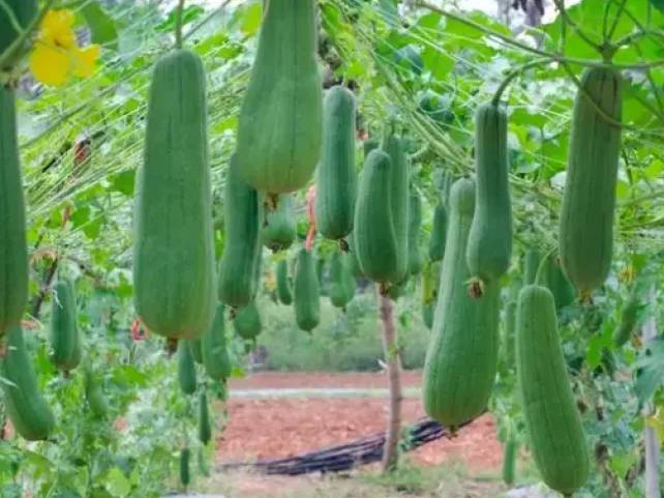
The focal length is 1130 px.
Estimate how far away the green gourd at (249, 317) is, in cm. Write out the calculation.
Endpoints: (252, 300), (252, 339)
Real size ≈ 18.4 cm
Size in the image = 339 − 300 = 39 px
Distance = focal length × real size / size in the image = 1130 × 18.4 / 39 = 533.1 cm
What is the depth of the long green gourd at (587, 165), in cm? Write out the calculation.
Endpoints: (598, 66), (583, 293)
Real size ≈ 37.5 cm
Size in the image = √((598 − 583)² + (293 − 66)²) = 227 px
Distance = focal length × real size / size in the image = 1130 × 37.5 / 227 = 186.7 cm
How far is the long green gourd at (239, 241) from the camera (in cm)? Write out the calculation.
Endpoints: (236, 158), (224, 303)
Real size ≈ 30.6 cm
Size in the image = √((236 − 224)² + (303 − 158)²) = 145 px
Distance = focal length × real size / size in the image = 1130 × 30.6 / 145 = 238.5 cm
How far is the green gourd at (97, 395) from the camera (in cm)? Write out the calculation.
Endpoints: (84, 367), (103, 418)
Real size ≈ 27.6 cm
Size in the image = √((103 − 84)² + (418 − 367)²) = 54 px
Distance = focal length × real size / size in the image = 1130 × 27.6 / 54 = 577.6 cm
